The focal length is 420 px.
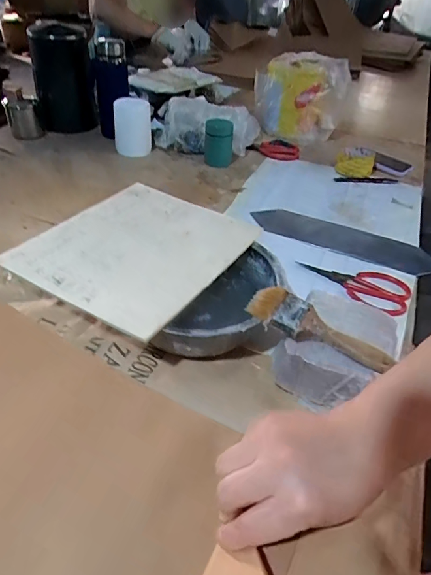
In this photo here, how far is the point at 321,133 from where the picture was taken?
3.861 feet

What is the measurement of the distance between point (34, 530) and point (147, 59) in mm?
1658

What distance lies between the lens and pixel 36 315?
1.820 ft

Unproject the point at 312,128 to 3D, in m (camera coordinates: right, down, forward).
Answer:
(0.267, -0.439, 1.168)

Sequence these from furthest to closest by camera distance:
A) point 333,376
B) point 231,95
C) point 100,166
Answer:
point 231,95 → point 100,166 → point 333,376

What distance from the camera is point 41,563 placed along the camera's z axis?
0.869 feet

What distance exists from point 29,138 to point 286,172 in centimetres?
63.3

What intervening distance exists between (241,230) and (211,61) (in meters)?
1.398

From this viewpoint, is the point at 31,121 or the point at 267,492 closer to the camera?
the point at 267,492

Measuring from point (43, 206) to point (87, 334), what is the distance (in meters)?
0.380

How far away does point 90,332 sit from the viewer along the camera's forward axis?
52.8 cm

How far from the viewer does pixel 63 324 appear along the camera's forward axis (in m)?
0.539

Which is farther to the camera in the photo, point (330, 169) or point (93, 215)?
point (330, 169)

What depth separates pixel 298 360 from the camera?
455 millimetres

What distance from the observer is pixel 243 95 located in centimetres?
156.0

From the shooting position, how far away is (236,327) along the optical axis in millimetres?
463

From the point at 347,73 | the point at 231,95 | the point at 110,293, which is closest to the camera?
the point at 110,293

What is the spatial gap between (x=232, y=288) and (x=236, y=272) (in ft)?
0.134

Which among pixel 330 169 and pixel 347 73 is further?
pixel 347 73

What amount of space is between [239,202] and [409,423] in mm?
653

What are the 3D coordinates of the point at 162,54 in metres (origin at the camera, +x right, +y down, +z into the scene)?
(-0.209, -0.913, 1.660)

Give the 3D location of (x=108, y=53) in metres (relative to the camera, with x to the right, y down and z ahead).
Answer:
(-0.250, -0.545, 0.986)

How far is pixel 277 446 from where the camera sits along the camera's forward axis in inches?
10.07
